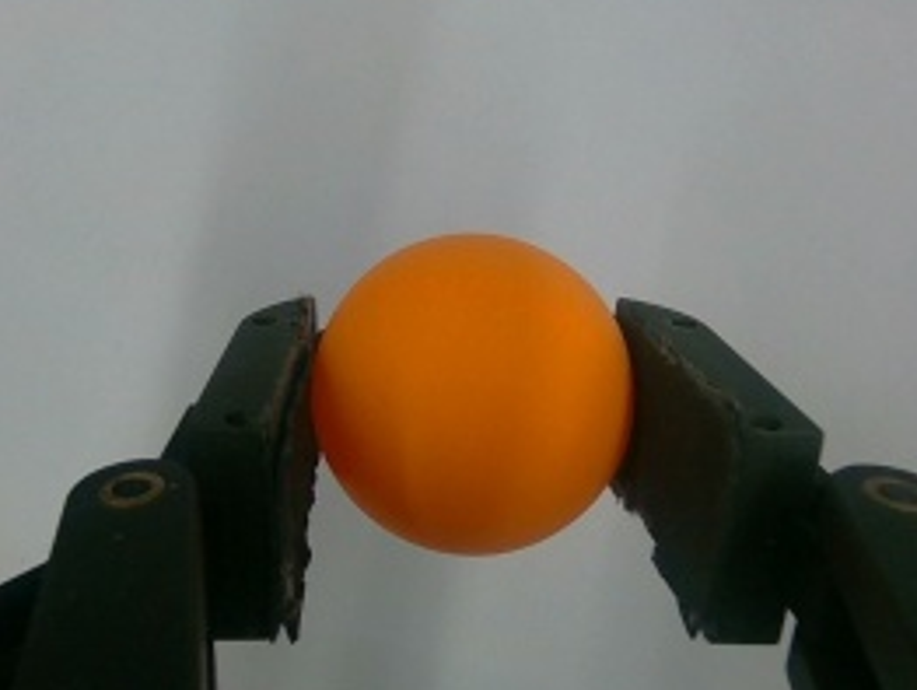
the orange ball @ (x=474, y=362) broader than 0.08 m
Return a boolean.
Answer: false
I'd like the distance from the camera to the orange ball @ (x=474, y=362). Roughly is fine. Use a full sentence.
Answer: The orange ball @ (x=474, y=362) is at a depth of 8 cm.
